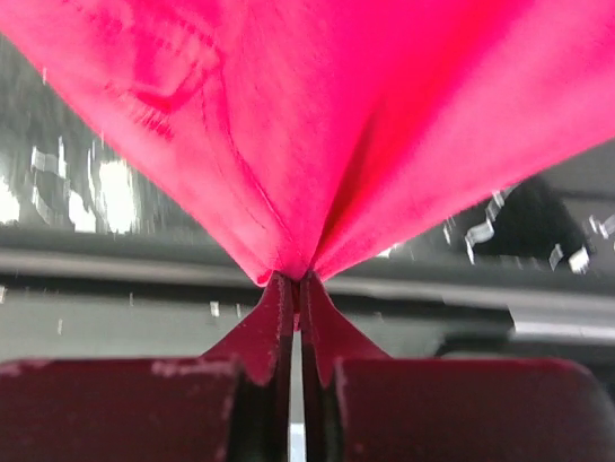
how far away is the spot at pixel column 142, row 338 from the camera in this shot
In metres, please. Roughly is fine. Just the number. 0.20
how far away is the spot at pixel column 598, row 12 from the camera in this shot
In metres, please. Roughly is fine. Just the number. 0.11
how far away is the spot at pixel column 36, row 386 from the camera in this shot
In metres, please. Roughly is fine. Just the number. 0.03
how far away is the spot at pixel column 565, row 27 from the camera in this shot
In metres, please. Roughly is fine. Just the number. 0.11
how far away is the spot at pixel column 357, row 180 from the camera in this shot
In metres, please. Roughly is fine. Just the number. 0.13
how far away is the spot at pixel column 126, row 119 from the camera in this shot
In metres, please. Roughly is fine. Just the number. 0.12
